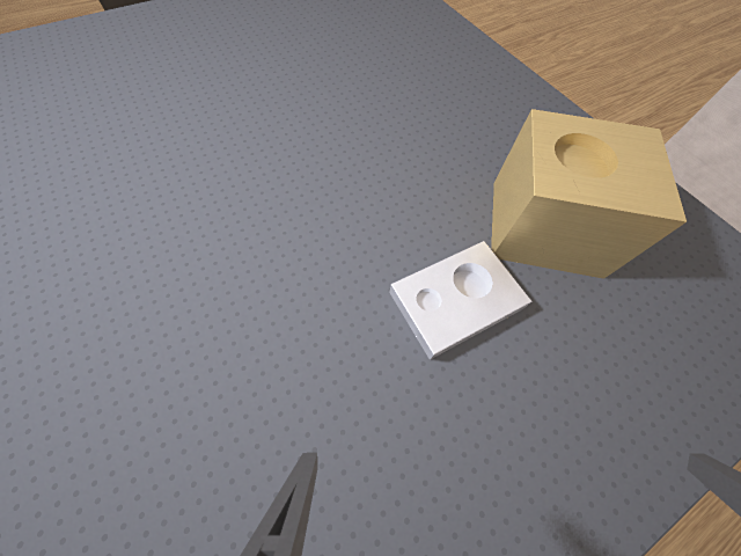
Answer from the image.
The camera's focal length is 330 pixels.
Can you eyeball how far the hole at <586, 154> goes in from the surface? 1 centimeter.
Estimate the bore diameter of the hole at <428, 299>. 2 centimeters.
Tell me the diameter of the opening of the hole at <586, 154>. 4 centimeters.
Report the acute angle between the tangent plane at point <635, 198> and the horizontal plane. 0°.
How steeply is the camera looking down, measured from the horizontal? 63°.
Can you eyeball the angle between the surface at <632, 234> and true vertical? 0°.
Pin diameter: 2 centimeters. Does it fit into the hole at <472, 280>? Yes.
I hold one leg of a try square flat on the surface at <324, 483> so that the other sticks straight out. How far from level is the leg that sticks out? 90°.
